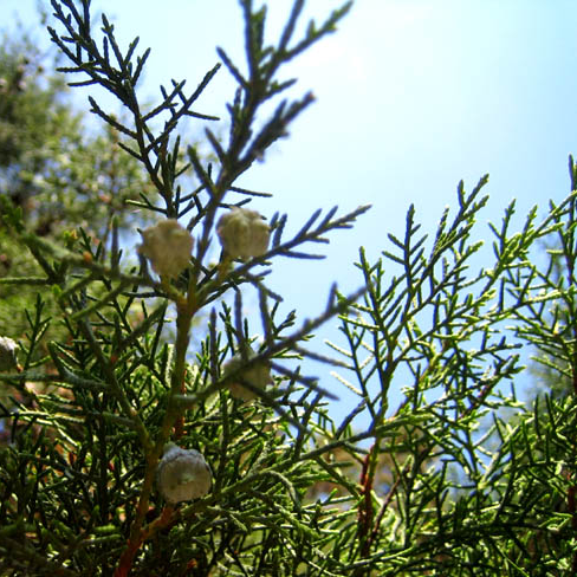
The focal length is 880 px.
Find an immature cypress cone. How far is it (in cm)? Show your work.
Pixel: (182, 474)
Opposite edges: (170, 442), (190, 499)
Span in the image = sqrt((190 - 170)**2 + (499 - 442)**2) = 60 px
Real span ~ 1.5 cm
Depth = focal length * real span / span in the image = 880 * 1.5 / 60 = 22.0 cm
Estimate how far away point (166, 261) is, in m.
0.206
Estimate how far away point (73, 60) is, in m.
0.287
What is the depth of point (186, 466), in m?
0.217
